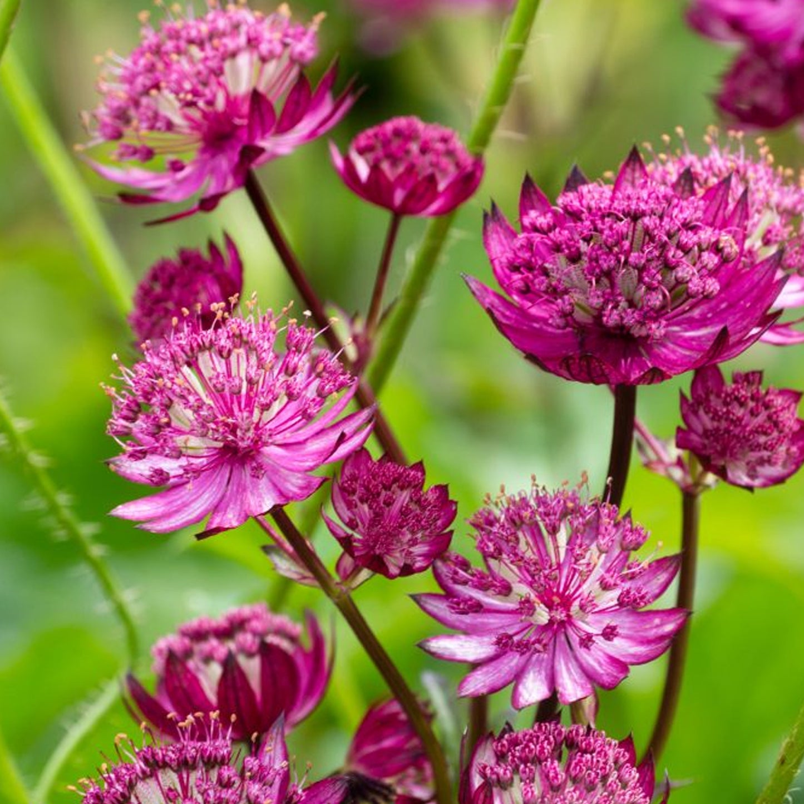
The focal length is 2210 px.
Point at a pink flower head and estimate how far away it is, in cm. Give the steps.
Pixel: (626, 279)
Edges: (467, 279), (783, 284)
Span in pixels = √((783 - 467)² + (284 - 279)²) = 316 px
True span ≈ 3.0 cm
Distance from the camera = focal length × true span / span in pixels = 2210 × 3.0 / 316 = 21.0 cm
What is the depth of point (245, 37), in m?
0.24
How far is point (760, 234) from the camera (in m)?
0.23
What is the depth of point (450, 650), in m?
0.20
